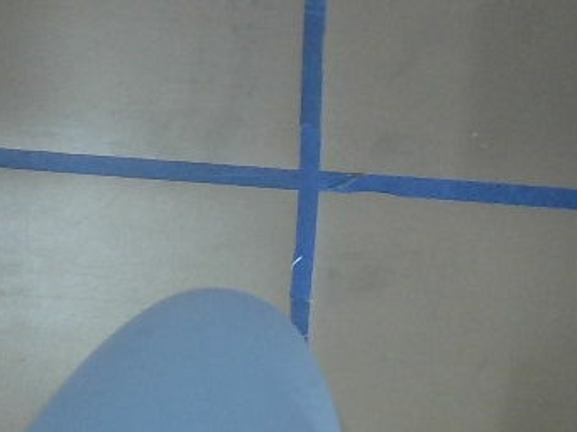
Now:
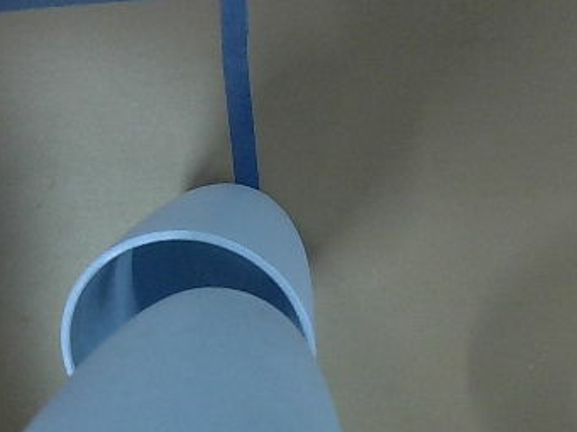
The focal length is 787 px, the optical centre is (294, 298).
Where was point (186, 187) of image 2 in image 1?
out of view
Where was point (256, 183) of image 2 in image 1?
out of view
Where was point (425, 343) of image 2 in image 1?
out of view
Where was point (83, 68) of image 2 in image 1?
out of view
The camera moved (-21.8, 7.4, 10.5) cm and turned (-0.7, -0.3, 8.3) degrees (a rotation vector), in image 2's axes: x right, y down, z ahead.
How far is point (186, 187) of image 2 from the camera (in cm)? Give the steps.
Match in image 1: out of view, so can't triangulate
Depth by eye ≈ 32.7 cm
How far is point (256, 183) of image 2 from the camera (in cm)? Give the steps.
Match in image 1: out of view, so can't triangulate
Depth by eye ≈ 32.5 cm
